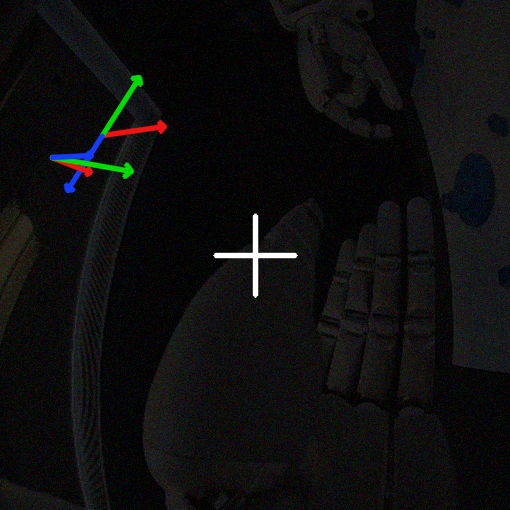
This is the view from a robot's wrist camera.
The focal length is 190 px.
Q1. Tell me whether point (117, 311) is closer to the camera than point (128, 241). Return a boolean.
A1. True

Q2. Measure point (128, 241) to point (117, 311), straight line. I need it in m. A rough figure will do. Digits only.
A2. 0.39

